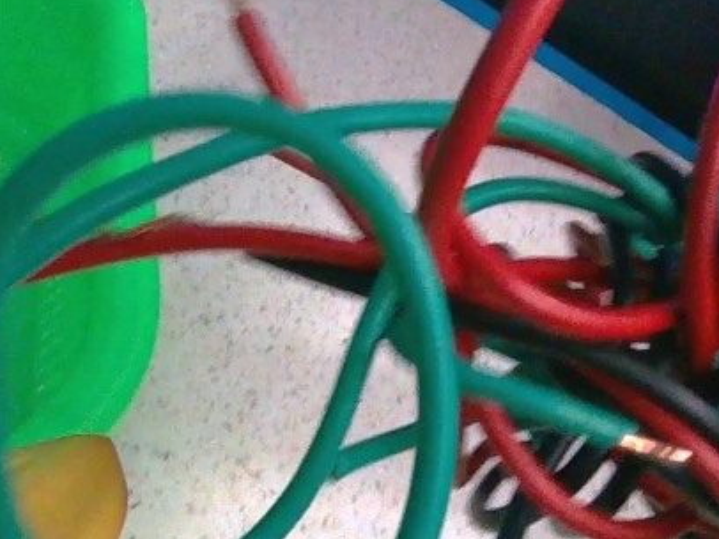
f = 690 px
What depth does the camera see the green basket @ column 16, row 36 at?
A) 159 millimetres B) 305 millimetres C) 585 millimetres D) 83 millimetres
B

Alignment to the green basket @ column 16, row 36, two components please: lateral and vertical.
A) 200 millimetres left; 10 millimetres up B) 200 millimetres right; 10 millimetres up
A

